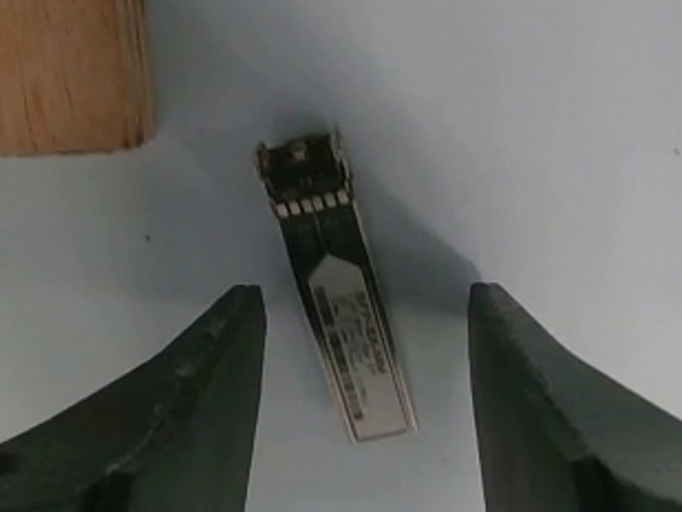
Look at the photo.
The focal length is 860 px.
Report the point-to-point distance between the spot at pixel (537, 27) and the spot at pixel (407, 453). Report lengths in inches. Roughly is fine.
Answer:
3 inches.
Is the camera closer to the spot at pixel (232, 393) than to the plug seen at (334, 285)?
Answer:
Yep.
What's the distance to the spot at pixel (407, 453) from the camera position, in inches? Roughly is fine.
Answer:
6 inches.
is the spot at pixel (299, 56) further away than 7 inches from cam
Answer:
Nope.
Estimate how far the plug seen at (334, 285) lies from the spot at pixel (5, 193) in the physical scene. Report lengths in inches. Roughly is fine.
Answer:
2 inches.
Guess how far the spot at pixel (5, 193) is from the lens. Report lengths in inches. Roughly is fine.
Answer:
6 inches.
